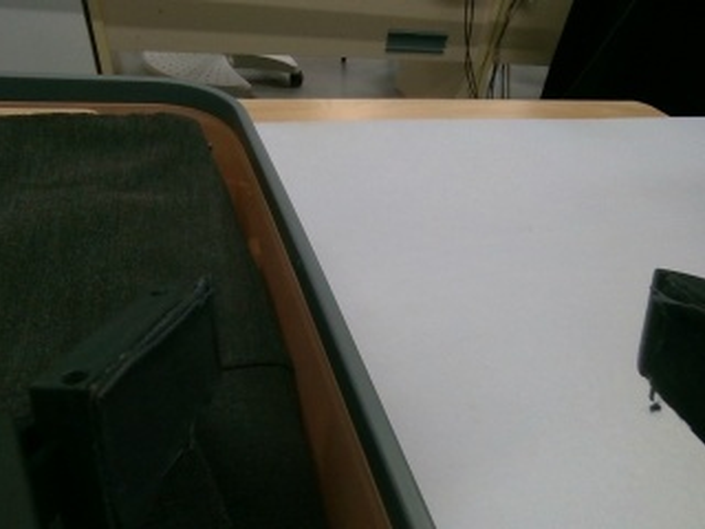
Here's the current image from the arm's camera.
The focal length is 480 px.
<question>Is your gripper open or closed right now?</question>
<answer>It is open.</answer>
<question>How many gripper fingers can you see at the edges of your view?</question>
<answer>Two gripper fingers are visible.</answer>
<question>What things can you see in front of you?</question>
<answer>I can see a tray with a dark cloth in it, a white surface with a wooden edge, two dark gripper fingers, and some cables in the background.</answer>
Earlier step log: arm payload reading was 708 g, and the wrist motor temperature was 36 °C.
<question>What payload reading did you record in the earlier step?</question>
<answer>708 g</answer>
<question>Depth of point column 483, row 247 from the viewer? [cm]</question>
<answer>30.9 cm</answer>
